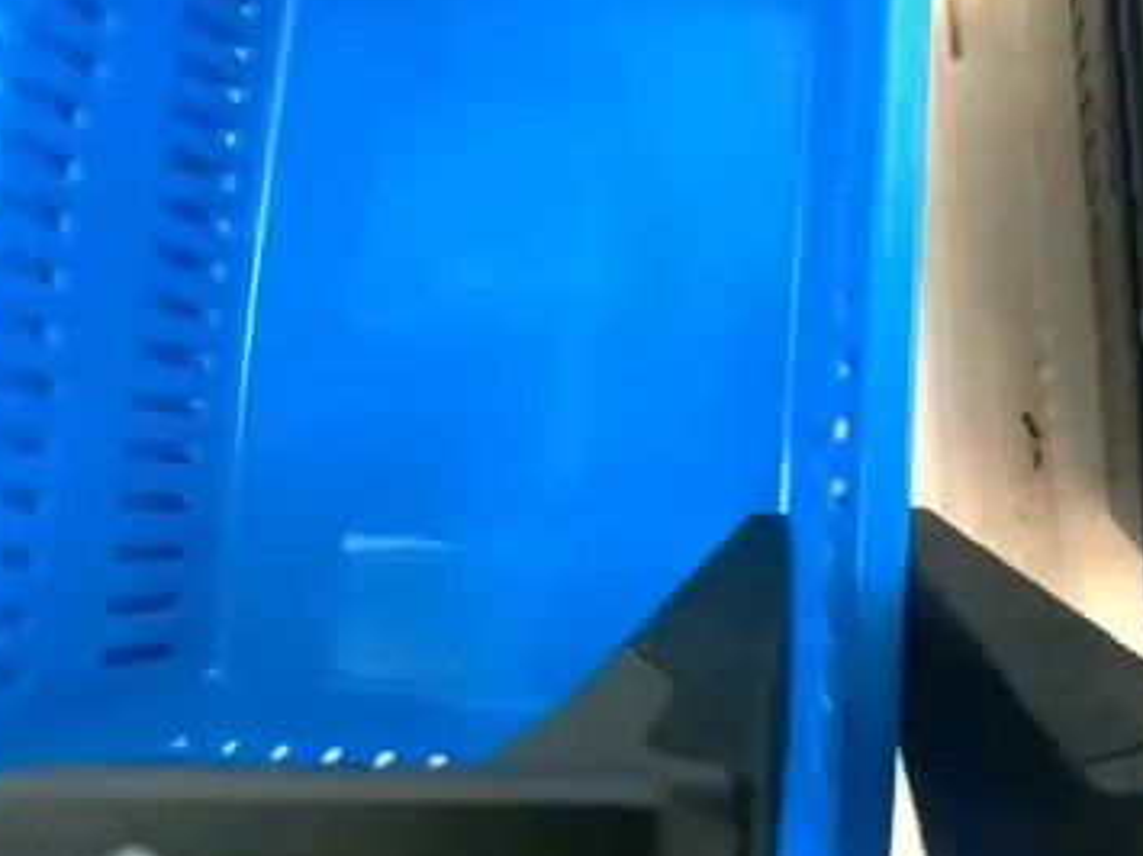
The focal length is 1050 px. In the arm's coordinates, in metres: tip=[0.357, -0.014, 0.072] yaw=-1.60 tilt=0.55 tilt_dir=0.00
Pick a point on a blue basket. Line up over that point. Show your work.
Blue basket: at (371, 281)
Spot straight below the gripper: (796, 564)
Offset right in the picture ≈ -0.071 m
Offset up in the picture ≈ 0.047 m
Picture right, in the arm's axes = (cos(yaw), sin(yaw)) = (cos(-1.60), sin(-1.60)) = (-0.029, -1.000)
Picture up, in the arm's axes = (-sin(yaw), cos(yaw)) = (1.000, -0.029)
Move = offset right × picture right + offset up × picture up = -0.071 × (-0.029, -1.000) + 0.047 × (1.000, -0.029) = (0.049, 0.070) m
Goal = tip + move = (0.357, -0.014) + (0.049, 0.070) = (0.406, 0.056) m
Length of the move = √(0.049² + 0.070²) = 0.085 m
Lined up to begin with (within 0.02 m)? 0.085 ≥ 0.02, so no
